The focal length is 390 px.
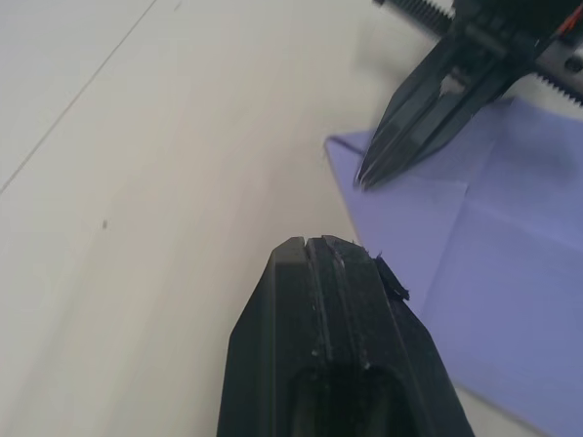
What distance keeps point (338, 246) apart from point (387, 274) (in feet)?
0.036

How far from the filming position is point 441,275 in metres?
0.153

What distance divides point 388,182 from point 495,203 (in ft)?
0.154

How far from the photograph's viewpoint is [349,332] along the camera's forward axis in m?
0.060

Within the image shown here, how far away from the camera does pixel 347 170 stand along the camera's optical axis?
0.596ft

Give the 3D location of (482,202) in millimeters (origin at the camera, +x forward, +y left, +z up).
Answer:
(169, -84, 7)

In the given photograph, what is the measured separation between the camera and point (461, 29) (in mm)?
154

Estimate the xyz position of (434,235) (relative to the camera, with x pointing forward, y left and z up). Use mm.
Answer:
(162, -60, -7)

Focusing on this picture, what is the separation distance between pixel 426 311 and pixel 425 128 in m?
0.071

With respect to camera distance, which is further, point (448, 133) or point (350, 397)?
point (448, 133)

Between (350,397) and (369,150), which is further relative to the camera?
(369,150)

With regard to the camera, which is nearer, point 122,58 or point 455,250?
point 455,250

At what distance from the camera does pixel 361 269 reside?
7.0cm

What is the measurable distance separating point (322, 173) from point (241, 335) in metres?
0.129

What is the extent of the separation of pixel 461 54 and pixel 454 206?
6.3 cm

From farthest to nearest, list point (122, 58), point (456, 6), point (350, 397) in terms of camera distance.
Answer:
point (122, 58)
point (456, 6)
point (350, 397)

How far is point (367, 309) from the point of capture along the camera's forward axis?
0.206ft

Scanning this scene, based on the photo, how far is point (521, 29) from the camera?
0.458ft

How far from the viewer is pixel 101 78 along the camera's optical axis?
0.247 meters

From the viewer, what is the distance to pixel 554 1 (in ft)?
0.434

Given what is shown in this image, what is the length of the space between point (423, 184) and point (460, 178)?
1.7 centimetres

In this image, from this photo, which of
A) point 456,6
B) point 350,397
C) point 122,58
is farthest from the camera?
point 122,58

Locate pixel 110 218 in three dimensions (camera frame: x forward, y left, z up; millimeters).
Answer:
(193, 92, 0)
